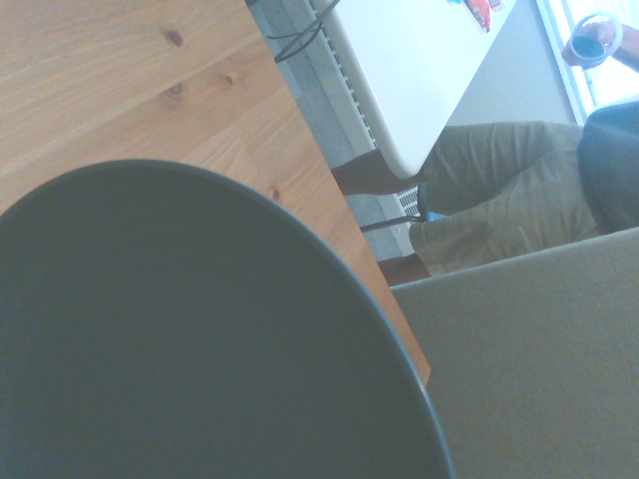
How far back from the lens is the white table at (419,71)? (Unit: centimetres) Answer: roughly 90.8cm
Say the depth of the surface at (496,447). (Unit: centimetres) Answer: roughly 100.1cm
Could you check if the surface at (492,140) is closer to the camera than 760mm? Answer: no
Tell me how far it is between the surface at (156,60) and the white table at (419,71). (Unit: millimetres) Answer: roughly 559mm
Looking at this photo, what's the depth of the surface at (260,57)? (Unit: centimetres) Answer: roughly 55.2cm
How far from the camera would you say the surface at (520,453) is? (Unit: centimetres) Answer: roughly 97.9cm
